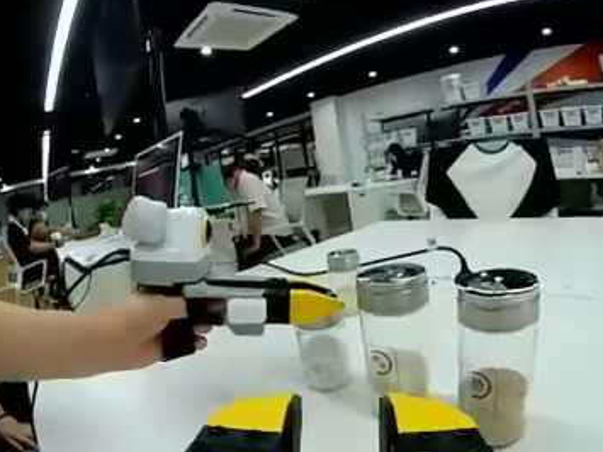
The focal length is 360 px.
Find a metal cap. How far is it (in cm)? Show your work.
Pixel: (394, 289)
Edge pixels: (357, 289), (428, 289)
Apparent size = 428 - 357 = 71 px
True size ≈ 5.1 cm
Distance = focal length × true size / apparent size = 360 × 5.1 / 71 = 25.9 cm
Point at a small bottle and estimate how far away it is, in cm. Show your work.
Pixel: (321, 340)
Edge pixels: (300, 359), (349, 348)
Apparent size = √((349 - 300)² + (359 - 348)²) = 50 px
True size ≈ 4.6 cm
Distance = focal length × true size / apparent size = 360 × 4.6 / 50 = 33.1 cm
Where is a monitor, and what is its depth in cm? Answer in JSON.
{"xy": [157, 175], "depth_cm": 85.5}
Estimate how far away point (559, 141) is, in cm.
400.5
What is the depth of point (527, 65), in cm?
431.1
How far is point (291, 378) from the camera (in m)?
0.354
